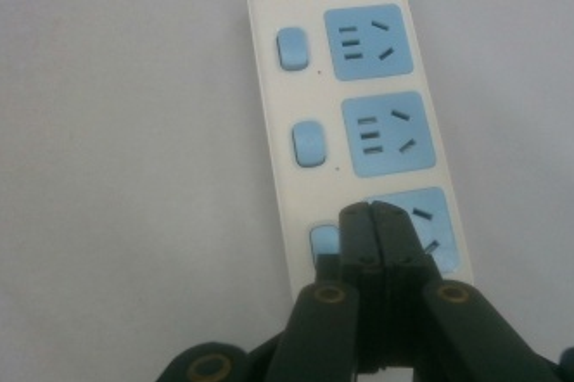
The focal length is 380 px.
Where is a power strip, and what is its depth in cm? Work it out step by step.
Location: (351, 130)
Endpoints: (272, 155), (437, 129)
Size in the image = √((437 - 272)² + (155 - 129)²) = 167 px
True size ≈ 6.8 cm
Distance = focal length × true size / size in the image = 380 × 6.8 / 167 = 15.5 cm
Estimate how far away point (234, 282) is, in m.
0.164
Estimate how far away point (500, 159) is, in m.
0.186
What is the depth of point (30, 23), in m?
0.174
